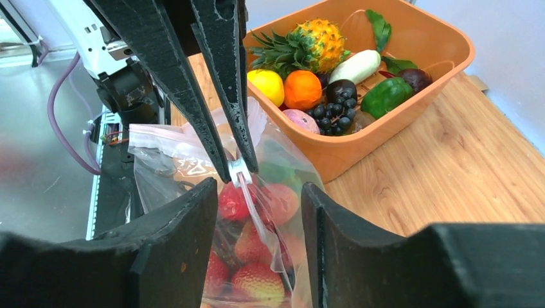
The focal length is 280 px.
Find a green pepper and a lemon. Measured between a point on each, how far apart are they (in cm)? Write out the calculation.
Green pepper: pixel (391, 92), depth ≈ 48.8 cm
Lemon: pixel (265, 78), depth ≈ 44.8 cm
Difference in the image plane ≈ 22.3 cm
Depth difference = 48.8 - 44.8 = 4.0 cm
Distance = √(difference in the image plane² + depth difference²) = √(22.3² + 4.0²) = 22.7 cm
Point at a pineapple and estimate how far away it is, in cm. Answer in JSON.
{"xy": [309, 51], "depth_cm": 46.6}
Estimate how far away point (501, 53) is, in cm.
60.1
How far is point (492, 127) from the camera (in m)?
0.58
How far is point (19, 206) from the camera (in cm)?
46.5
